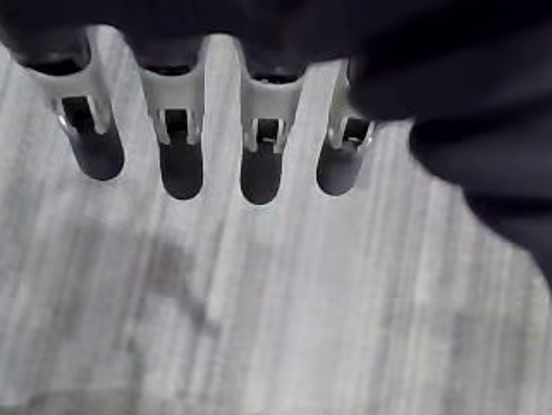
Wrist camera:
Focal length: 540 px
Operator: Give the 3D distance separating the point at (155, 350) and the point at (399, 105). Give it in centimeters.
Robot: Around 55.2 cm, point to point.
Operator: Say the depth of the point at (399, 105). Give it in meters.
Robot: It's 0.094 m away.
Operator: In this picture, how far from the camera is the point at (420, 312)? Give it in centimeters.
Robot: Roughly 65.6 cm.
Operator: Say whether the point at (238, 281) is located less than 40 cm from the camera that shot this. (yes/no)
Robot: No
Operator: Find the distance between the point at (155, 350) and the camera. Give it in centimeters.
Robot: Somewhere near 59.2 cm.
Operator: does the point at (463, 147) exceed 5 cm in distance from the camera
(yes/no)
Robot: Yes
